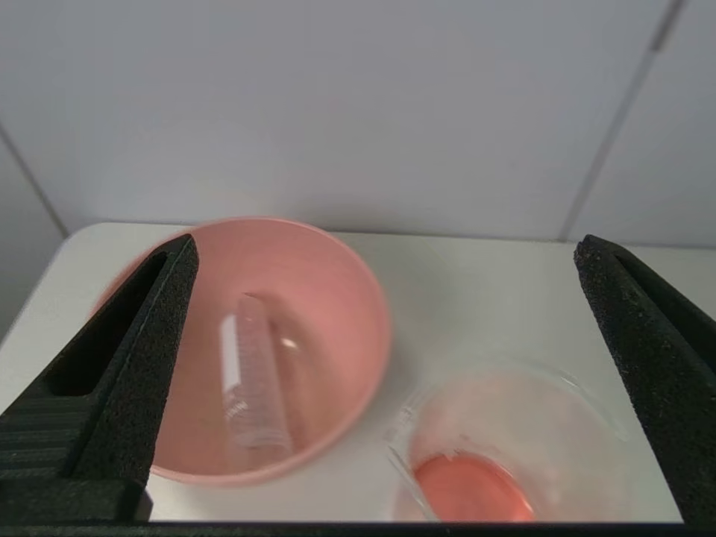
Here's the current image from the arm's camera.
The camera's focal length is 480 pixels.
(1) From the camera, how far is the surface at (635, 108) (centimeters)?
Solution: 29.4 centimeters
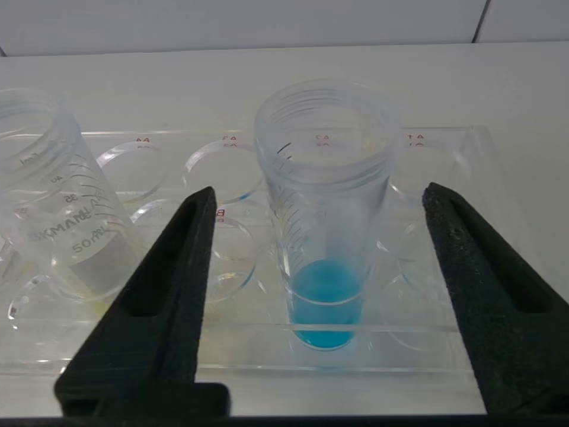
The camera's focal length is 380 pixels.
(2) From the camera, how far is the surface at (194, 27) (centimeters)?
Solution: 30.9 centimeters
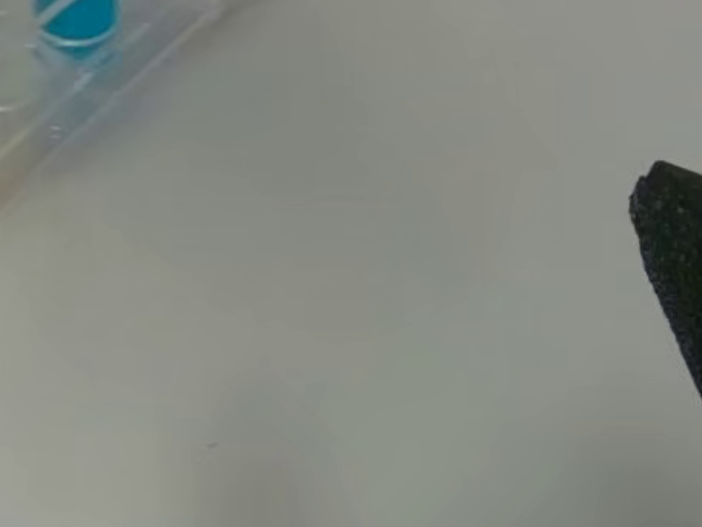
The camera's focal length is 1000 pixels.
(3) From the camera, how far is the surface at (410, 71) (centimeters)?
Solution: 39.0 centimeters
